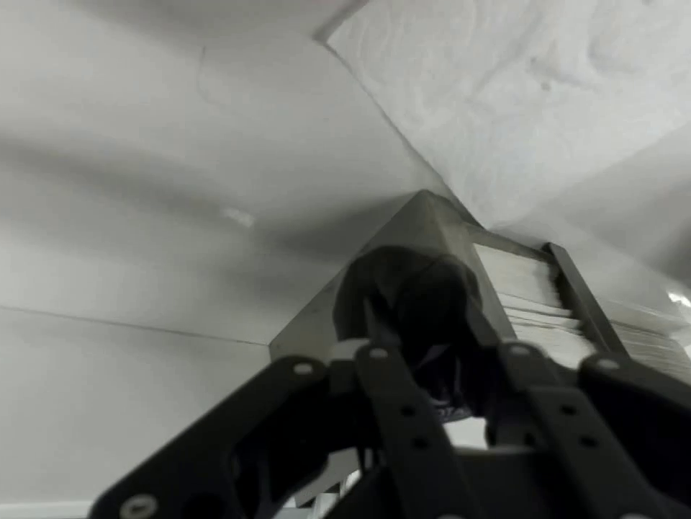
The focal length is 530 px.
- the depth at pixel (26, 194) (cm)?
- 22.0 cm
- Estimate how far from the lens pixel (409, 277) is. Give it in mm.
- 163 mm
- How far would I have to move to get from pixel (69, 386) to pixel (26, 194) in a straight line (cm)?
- 11.3 cm
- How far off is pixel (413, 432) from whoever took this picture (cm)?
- 9.3 cm
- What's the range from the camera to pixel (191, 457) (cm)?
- 9.1 cm
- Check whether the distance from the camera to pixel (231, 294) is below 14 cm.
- no
